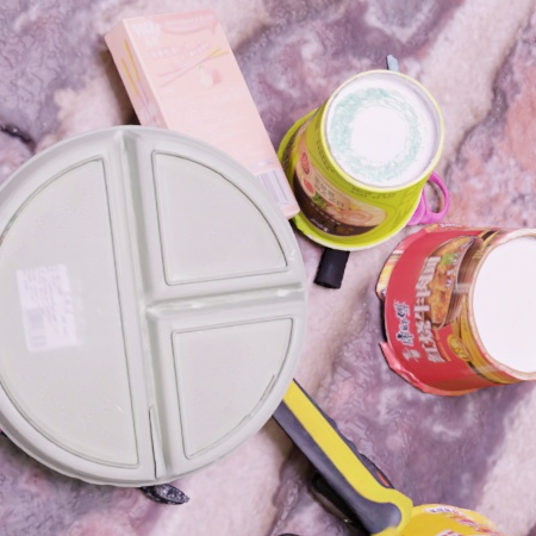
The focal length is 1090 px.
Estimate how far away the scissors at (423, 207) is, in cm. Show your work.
Opposite edges: (392, 54), (416, 225)
True span across the line of sight ≈ 13.3 cm
Apparent span = sqrt((416 - 392)^2 + (225 - 54)^2) = 173 px
Depth = focal length * true span / apparent span = 1090 * 13.3 / 173 = 83.8 cm
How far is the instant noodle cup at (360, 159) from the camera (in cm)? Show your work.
Opposite edges: (360, 72), (360, 249)
True span across the line of sight ≈ 12.2 cm
Apparent span = 249 - 72 = 177 px
Depth = focal length * true span / apparent span = 1090 * 12.2 / 177 = 75.1 cm
